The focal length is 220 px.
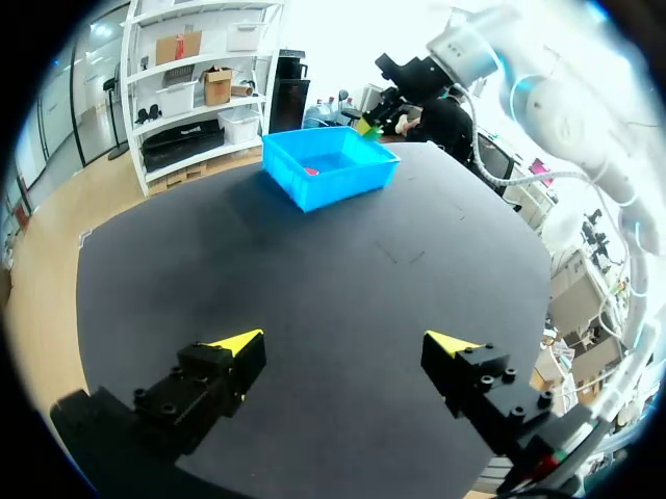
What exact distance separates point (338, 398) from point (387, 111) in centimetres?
39.8

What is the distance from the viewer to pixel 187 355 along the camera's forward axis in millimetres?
61

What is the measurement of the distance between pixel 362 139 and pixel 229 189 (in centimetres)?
30.2

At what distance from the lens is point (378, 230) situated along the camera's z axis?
1.177 feet

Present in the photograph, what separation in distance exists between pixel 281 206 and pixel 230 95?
4.796 ft

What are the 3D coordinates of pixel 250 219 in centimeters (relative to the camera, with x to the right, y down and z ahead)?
(-14.0, -5.2, 30.9)

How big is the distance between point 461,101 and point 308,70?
147.8 centimetres

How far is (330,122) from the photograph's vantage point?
194.0 centimetres

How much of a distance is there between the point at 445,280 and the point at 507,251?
11.11 inches

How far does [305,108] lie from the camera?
5.993 feet

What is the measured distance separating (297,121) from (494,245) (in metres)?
2.013

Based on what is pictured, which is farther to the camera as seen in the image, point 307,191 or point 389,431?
point 307,191

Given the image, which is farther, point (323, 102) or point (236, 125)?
point (323, 102)

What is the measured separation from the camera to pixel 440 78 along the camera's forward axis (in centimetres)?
21.7

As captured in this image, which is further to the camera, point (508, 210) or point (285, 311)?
point (508, 210)

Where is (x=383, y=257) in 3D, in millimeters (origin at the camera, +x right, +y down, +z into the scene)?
(60, 4, 323)

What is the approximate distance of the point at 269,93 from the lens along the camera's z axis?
1301 mm

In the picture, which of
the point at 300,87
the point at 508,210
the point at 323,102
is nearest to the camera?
the point at 508,210

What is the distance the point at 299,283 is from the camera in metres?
0.265

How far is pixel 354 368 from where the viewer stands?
0.215 m

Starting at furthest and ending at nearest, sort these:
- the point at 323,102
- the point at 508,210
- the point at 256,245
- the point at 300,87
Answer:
the point at 323,102
the point at 300,87
the point at 508,210
the point at 256,245

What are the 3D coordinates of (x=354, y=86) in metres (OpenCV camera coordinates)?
(0.135, -1.993, 2.045)

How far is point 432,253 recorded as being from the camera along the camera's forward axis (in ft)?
1.170
